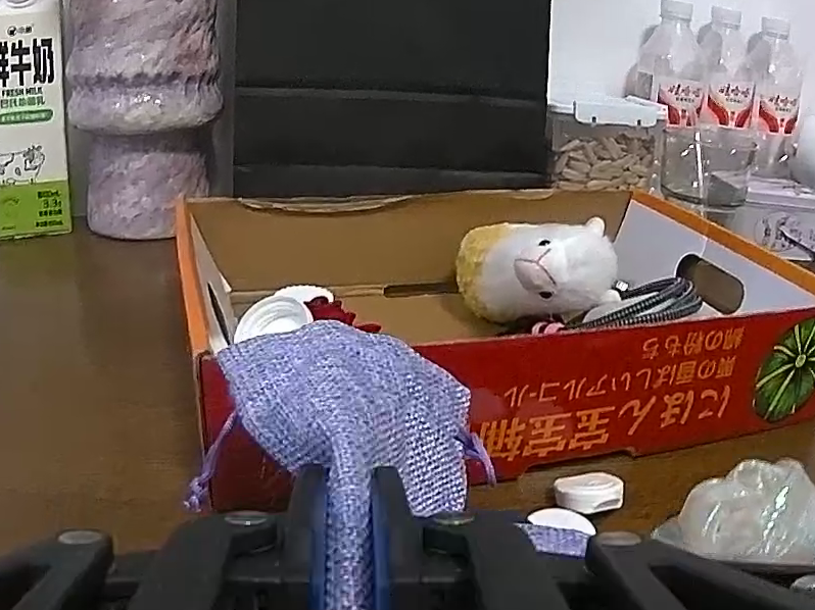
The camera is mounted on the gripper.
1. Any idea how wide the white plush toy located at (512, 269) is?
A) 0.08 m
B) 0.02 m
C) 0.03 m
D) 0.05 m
D)
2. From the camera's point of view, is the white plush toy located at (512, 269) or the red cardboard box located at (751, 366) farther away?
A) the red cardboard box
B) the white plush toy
B)
